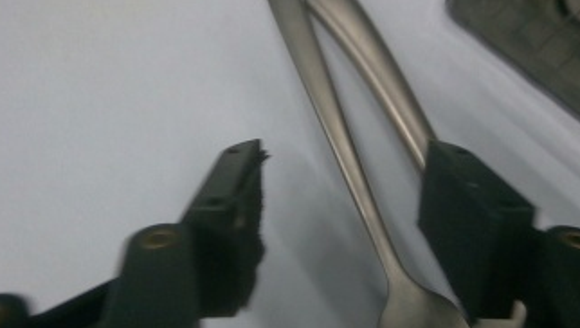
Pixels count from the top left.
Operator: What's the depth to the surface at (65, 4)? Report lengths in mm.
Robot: About 171 mm.
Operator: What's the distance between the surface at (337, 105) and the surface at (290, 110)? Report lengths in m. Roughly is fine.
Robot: Estimated: 0.02 m.
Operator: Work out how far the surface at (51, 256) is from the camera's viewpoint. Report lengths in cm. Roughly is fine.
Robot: 14 cm or so.
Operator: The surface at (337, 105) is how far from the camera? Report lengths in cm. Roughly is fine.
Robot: Its depth is about 14 cm.
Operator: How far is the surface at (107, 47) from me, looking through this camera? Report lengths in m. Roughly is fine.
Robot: Roughly 0.16 m.
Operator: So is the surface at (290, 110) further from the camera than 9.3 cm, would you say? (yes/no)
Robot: Yes.
